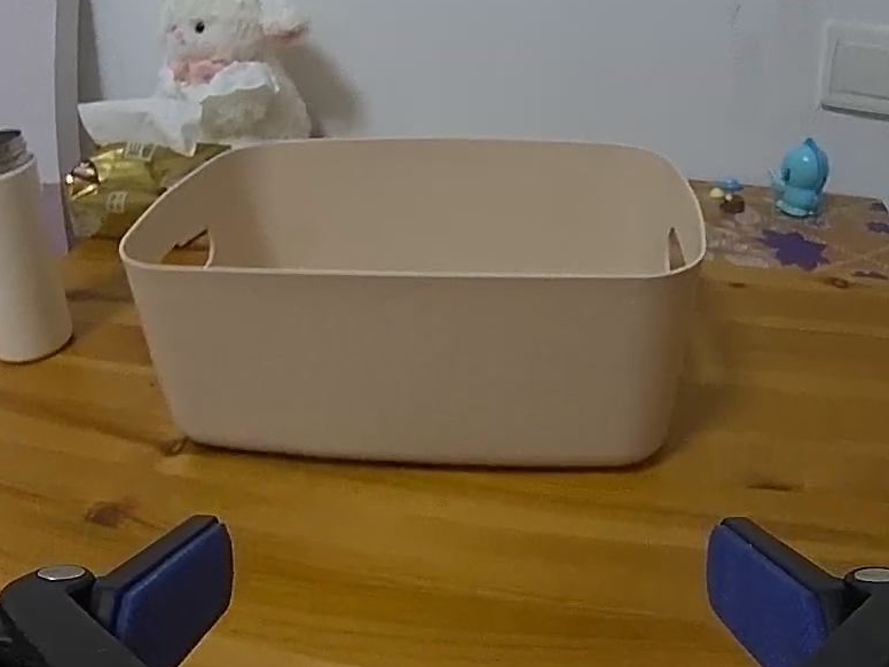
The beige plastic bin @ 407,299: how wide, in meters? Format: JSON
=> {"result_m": 0.267}
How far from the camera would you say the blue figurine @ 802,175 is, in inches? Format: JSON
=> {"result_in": 28.4}
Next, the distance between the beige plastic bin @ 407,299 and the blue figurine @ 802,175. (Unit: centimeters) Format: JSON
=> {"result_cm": 48.8}
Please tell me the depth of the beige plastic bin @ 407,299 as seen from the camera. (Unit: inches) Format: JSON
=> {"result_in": 14.8}
